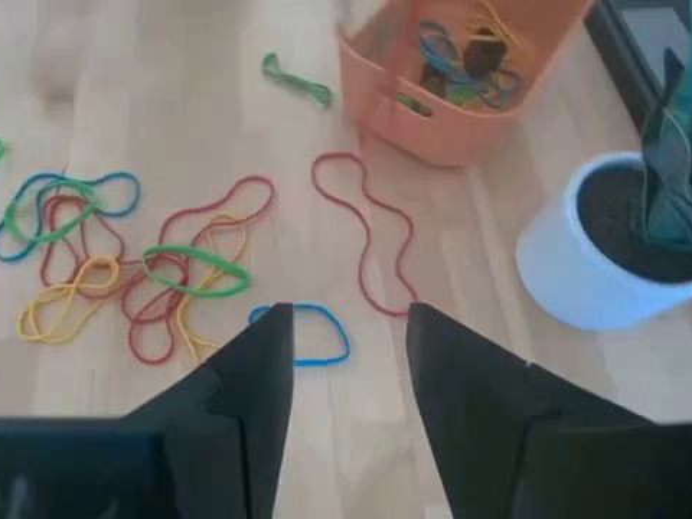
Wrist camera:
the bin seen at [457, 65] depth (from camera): 41.1 cm
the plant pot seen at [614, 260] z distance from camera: 28.5 cm
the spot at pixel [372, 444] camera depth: 29.0 cm
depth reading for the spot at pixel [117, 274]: 31.6 cm
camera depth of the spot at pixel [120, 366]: 29.1 cm
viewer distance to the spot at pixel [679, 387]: 32.7 cm
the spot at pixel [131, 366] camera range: 29.2 cm
